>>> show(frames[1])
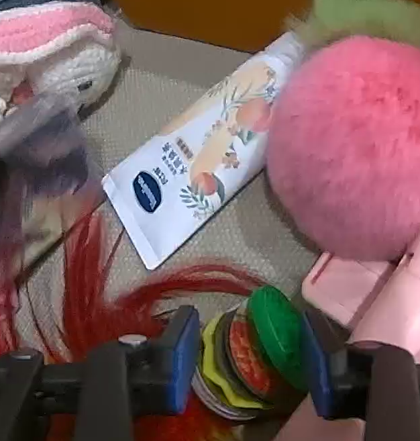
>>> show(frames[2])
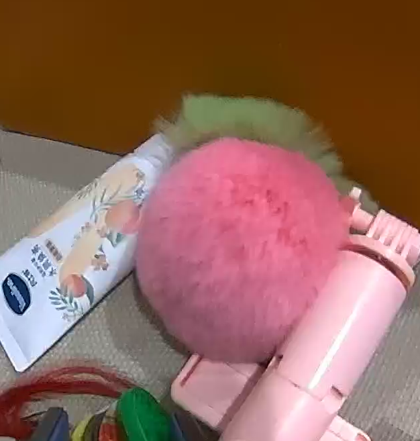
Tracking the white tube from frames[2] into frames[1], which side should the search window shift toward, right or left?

Right

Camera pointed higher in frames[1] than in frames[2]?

No

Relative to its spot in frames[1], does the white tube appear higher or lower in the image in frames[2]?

Lower

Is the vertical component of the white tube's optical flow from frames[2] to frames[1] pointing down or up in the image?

Up

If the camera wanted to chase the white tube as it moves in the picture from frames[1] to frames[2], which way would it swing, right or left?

Left

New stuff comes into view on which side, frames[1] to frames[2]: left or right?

Right

